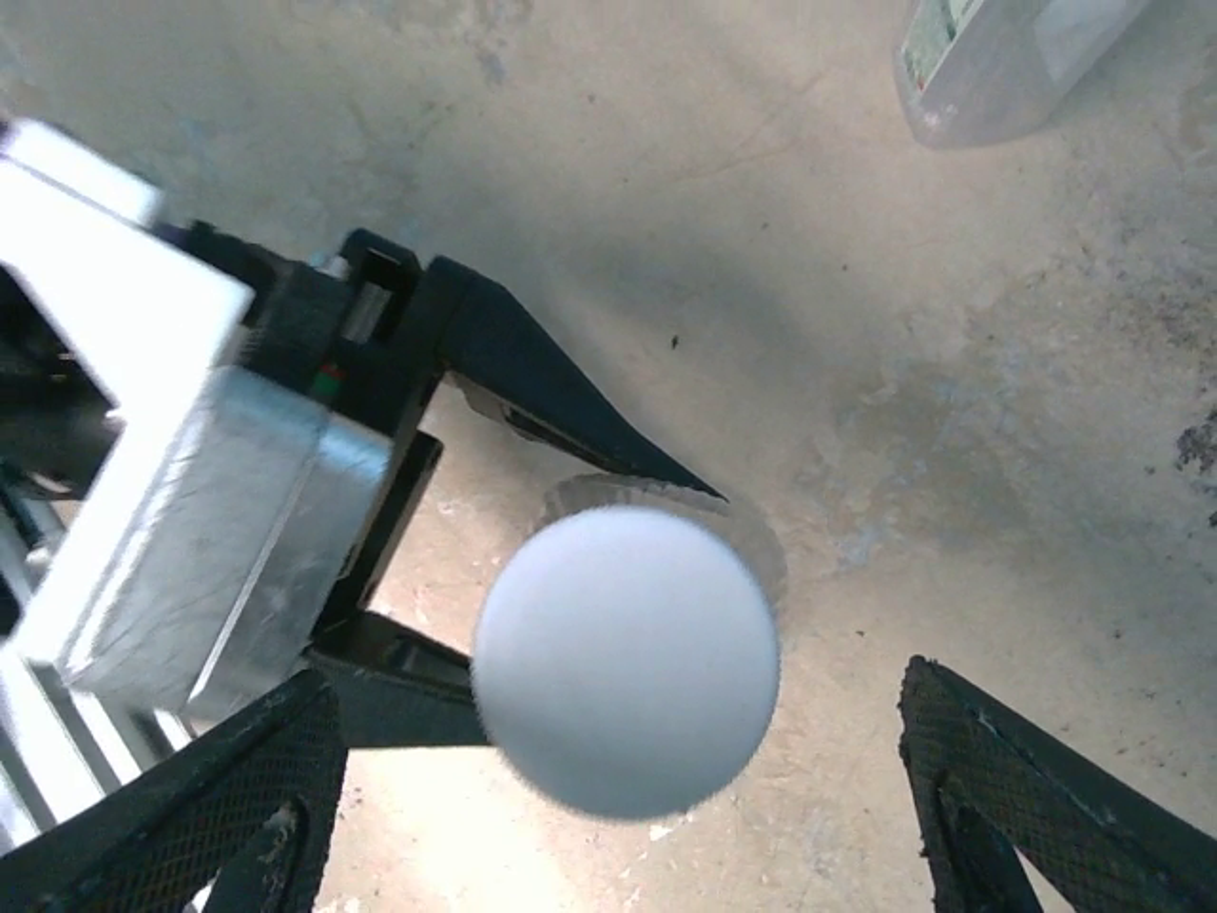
### In a horizontally flipped copy of this photo, is the white cap at (628, 638) to the right or left of the bottle at (985, 67)?
right

### To grab the bottle at (985, 67), should the gripper move toward the left or right side of the image?
right

